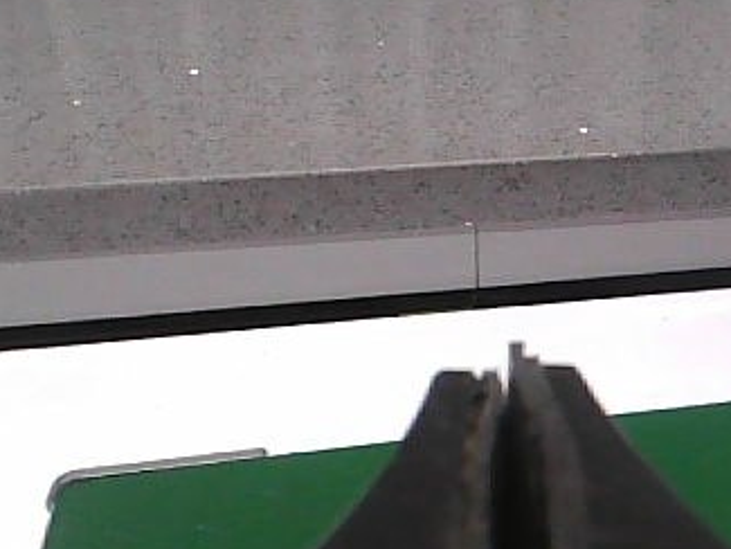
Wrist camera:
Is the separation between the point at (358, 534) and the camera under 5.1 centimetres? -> no
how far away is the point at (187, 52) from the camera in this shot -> 73.7 centimetres.
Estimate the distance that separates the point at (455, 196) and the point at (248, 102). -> Close to 15.0 centimetres.
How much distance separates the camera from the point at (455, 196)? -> It's roughly 59.1 centimetres from the lens.
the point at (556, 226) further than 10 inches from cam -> yes
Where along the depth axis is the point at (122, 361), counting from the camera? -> Around 61.6 centimetres.
